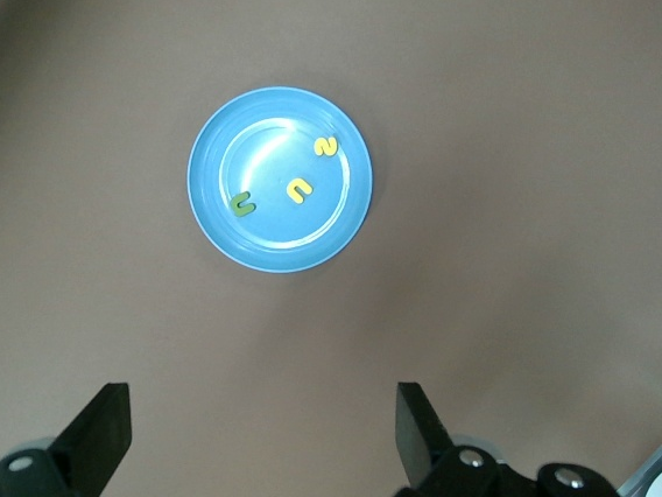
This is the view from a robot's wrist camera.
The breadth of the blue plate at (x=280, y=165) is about 20 cm.
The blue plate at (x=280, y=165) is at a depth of 50 cm.
